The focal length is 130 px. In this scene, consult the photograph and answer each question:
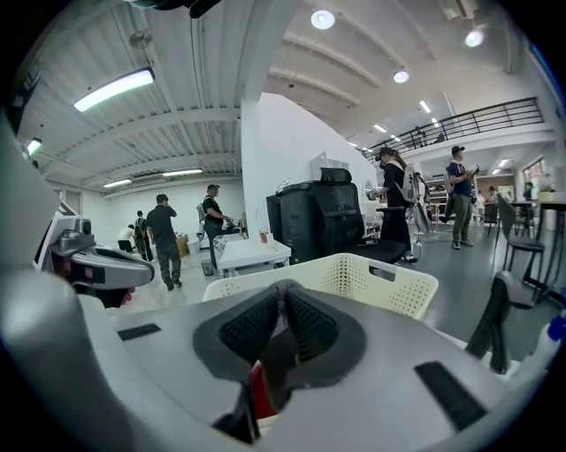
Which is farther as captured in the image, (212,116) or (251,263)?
(212,116)

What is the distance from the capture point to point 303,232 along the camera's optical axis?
1.275 m

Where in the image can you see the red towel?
(257, 394)

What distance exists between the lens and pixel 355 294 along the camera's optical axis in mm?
313

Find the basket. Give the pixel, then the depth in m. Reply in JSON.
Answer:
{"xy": [376, 275], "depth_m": 0.269}

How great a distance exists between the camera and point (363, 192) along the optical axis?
339.3 cm

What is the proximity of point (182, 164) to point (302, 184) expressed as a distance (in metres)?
3.799

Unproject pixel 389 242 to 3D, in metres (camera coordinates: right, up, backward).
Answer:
(0.855, -0.151, -0.912)

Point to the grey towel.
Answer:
(276, 351)

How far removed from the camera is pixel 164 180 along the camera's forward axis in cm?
360.7

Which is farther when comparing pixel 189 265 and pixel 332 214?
pixel 189 265

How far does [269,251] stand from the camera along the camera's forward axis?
0.928 metres

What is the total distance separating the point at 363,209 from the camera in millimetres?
2943

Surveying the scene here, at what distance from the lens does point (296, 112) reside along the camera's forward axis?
2.584 m

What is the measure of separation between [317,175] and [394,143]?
16.650ft

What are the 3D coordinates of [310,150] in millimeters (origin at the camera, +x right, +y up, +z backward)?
(601, 1654, -2747)

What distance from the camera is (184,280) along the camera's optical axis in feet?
6.704

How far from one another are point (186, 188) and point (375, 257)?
5.417 m

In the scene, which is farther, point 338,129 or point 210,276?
point 338,129

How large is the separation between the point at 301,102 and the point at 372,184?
185.81 inches
